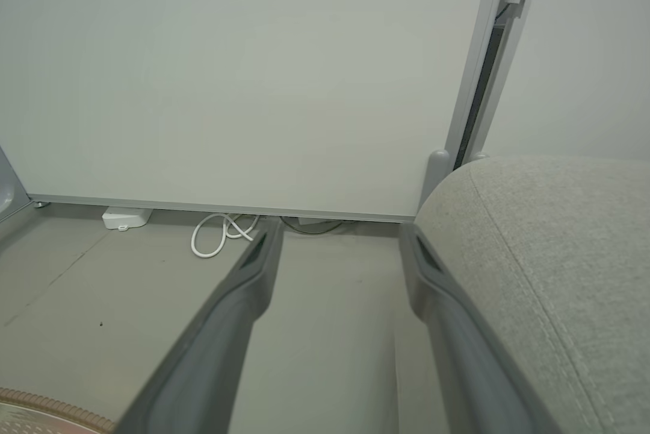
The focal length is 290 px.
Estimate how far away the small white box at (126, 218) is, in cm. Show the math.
Physical size ≈ 10.0 cm
Opposite edges: (102, 217), (146, 220)
Apparent size = √((146 - 102)² + (220 - 217)²) = 44 px
Distance = focal length × physical size / apparent size = 290 × 10.0 / 44 = 65.9 cm
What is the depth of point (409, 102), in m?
0.528
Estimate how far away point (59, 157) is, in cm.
61.0
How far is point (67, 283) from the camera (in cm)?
55.7
